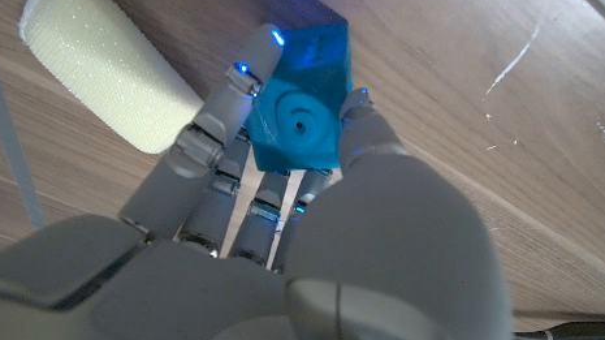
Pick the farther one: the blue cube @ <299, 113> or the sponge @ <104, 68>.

sponge

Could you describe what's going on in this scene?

A grey robotic hand has its fingers around a teal block with rings and a small hole on its face. A pale yellow item with a textured surface lies nearby, and the surface below has a wood grain with some pale scratches.

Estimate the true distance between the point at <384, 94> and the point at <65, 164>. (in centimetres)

30.3

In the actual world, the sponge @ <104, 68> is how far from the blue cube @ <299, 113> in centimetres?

13.0

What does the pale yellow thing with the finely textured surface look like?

A sponge

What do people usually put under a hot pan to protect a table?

A trivet

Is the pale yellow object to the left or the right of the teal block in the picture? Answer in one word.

Left

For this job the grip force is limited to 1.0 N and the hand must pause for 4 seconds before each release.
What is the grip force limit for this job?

The grip force limit is 1.0 N.

